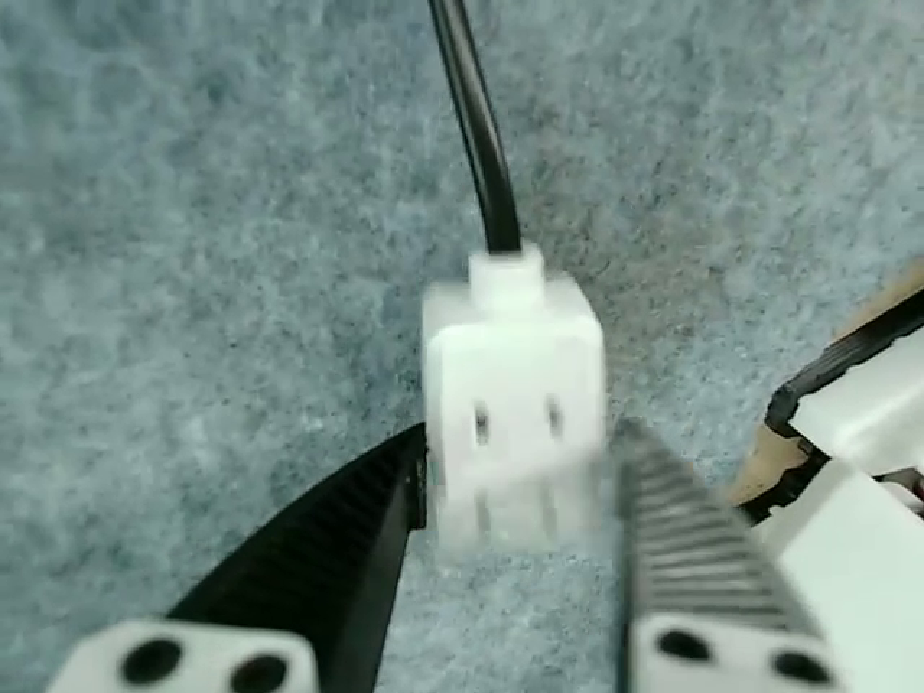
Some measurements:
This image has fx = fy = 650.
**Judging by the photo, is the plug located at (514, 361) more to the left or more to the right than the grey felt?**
Right.

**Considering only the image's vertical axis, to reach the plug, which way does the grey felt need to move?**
Down.

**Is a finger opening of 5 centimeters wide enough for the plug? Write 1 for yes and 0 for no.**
1

